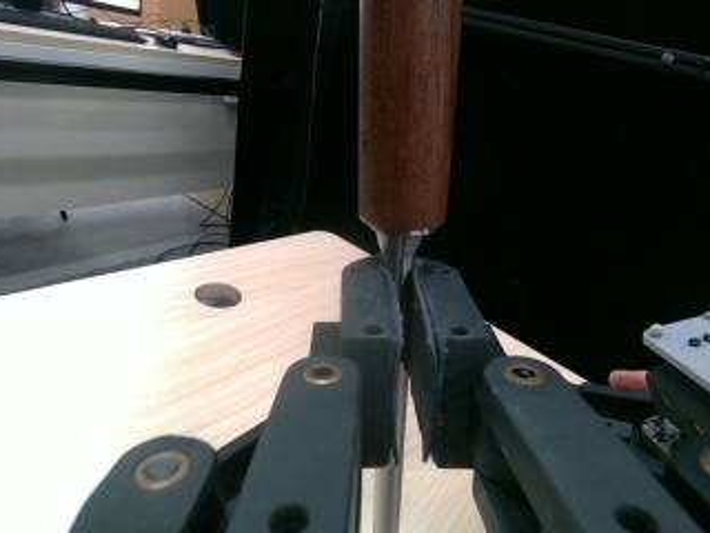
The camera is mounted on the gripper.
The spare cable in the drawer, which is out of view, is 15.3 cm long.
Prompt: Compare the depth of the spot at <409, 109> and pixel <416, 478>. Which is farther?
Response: pixel <416, 478>

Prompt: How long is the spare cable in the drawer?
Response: 15.3 cm

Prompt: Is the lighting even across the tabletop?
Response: No, the left side of the tabletop is so bright that it looks washed out.

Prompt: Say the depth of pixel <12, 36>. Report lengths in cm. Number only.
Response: 109.6

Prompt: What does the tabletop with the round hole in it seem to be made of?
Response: Light-coloured wood

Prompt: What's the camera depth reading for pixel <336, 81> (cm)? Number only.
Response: 140.1

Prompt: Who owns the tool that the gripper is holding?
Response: I can't tell from the photo who owns it.

